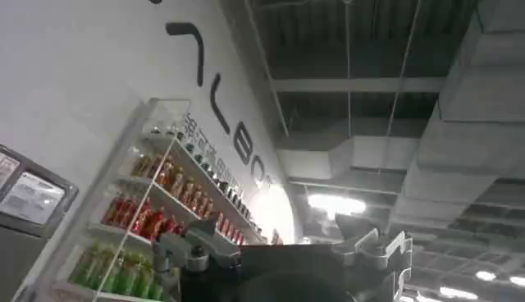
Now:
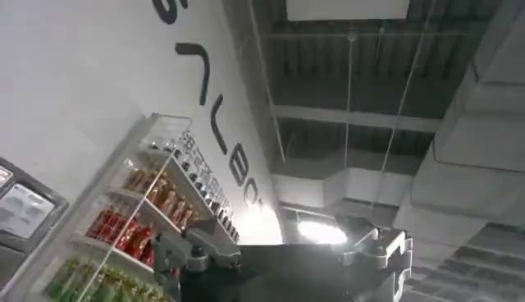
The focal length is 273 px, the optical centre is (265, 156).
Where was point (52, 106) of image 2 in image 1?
[49, 99]
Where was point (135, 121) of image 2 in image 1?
[135, 107]
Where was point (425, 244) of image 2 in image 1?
[434, 206]
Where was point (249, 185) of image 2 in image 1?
[255, 162]
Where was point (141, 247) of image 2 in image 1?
[156, 230]
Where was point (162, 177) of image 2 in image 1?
[167, 161]
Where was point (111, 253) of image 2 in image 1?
[127, 237]
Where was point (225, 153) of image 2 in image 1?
[228, 133]
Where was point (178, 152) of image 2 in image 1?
[181, 134]
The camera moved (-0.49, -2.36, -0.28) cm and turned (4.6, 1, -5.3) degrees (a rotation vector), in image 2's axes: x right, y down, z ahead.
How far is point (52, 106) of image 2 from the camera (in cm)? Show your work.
In image 1: (49, 99)
Lens distortion: small
Corrected for the turn = (49, 99) rotated by (-4.6, -1, 5.3) degrees = (50, 101)
Parallax in y = 101 - 106 = -5 px, too small to triangulate
Depth ≈ 137.9 cm
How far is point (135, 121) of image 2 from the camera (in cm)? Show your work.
In image 1: (135, 107)
Lens distortion: small
Corrected for the turn = (135, 107) rotated by (-4.6, -1, 5.3) degrees = (135, 117)
Parallax in y = 117 - 121 = -4 px, too small to triangulate
Depth ≈ 190.9 cm
